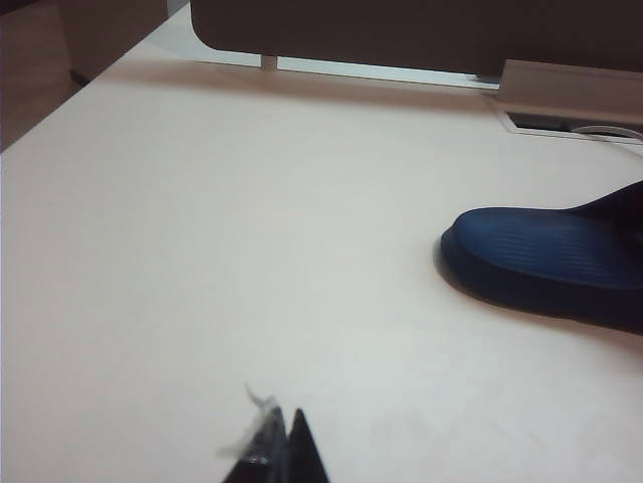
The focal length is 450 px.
How far away is the flat slipper at pixel 548,263 from the hand's fingertips in cm? Answer: 25.5 cm
